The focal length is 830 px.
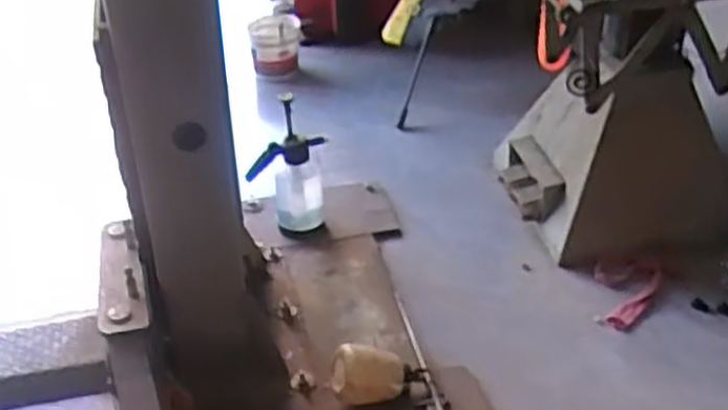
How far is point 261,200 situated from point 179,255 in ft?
1.506

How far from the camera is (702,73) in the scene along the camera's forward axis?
6.857 feet

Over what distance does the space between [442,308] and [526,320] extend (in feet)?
0.595

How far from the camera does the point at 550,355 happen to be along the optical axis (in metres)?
1.772

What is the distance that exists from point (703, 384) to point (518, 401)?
0.380m

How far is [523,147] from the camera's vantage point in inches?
85.77

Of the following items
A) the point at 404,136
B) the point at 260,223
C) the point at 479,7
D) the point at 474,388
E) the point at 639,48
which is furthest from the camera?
the point at 479,7

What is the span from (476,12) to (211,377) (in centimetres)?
153.2

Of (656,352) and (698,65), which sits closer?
(656,352)

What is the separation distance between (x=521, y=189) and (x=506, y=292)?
318 millimetres

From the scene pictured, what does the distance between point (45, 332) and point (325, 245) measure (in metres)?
0.705

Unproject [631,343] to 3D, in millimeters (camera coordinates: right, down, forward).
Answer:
(563, 293, 1808)

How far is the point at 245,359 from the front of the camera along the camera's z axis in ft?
5.626

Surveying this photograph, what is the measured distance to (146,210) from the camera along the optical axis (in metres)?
1.556

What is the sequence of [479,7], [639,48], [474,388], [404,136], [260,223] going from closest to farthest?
[474,388]
[639,48]
[260,223]
[404,136]
[479,7]

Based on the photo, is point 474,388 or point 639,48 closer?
point 474,388

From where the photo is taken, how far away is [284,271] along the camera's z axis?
1949 mm

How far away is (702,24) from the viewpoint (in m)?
1.943

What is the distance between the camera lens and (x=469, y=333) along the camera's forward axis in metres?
1.774

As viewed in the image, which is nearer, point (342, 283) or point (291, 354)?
point (291, 354)

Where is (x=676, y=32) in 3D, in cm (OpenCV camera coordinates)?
(70.1, -39.0, 195.2)

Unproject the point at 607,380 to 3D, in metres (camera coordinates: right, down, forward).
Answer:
(0.494, 0.357, 1.737)

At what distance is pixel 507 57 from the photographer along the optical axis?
8.353 feet
